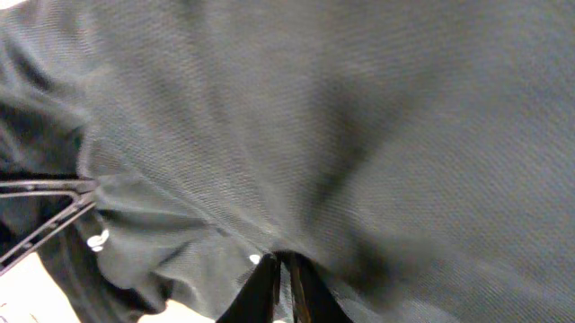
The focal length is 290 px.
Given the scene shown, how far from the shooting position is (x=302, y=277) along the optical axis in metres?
0.07

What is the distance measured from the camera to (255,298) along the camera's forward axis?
2.47 inches
